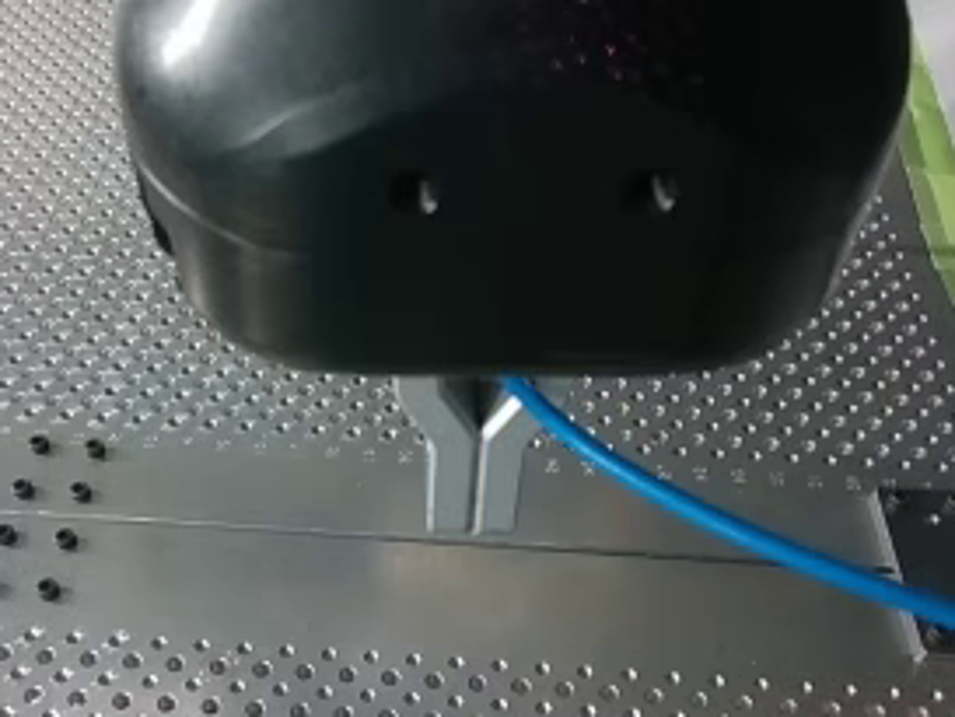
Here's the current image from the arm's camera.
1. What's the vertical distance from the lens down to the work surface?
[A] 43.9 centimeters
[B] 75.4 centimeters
[A]
